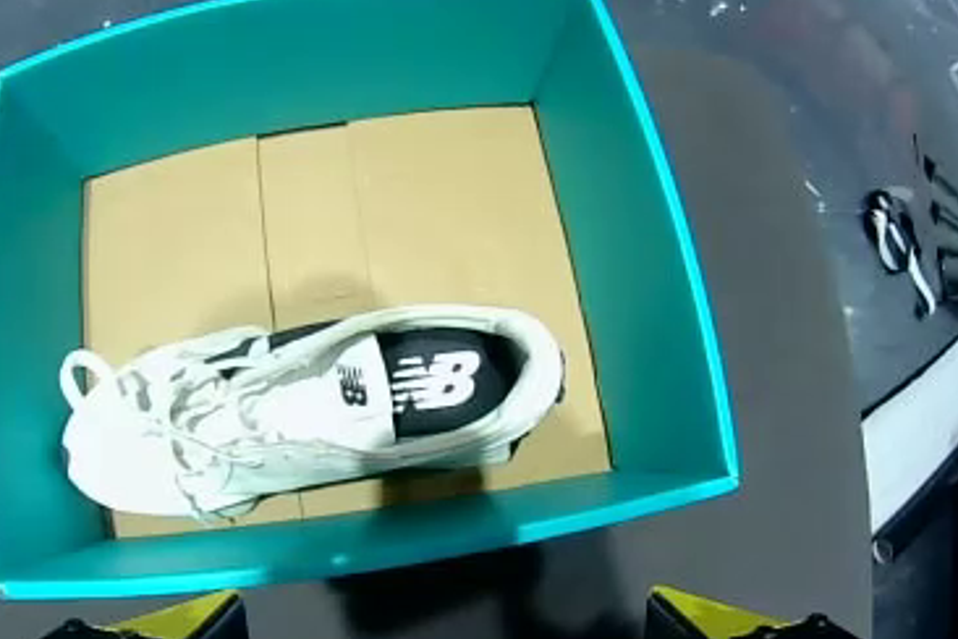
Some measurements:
Is the width of the white shoe above 0.098 meters? Reply YES or NO. NO
